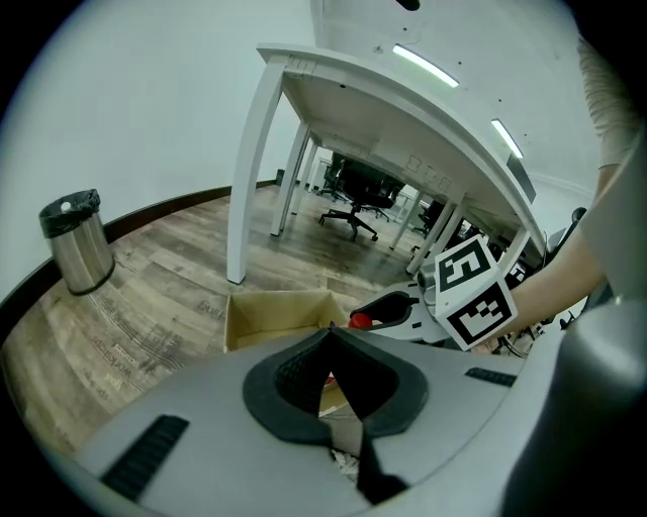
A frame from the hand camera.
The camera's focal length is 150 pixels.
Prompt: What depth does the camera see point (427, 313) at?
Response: 13.5 centimetres

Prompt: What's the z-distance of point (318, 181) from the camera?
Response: 319.2 centimetres

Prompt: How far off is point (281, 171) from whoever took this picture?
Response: 246.5 centimetres

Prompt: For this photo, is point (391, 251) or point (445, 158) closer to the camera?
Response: point (445, 158)

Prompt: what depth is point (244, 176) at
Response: 35.8 centimetres

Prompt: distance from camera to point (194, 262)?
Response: 53.1 centimetres

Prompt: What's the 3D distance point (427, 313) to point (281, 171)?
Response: 295.1 centimetres

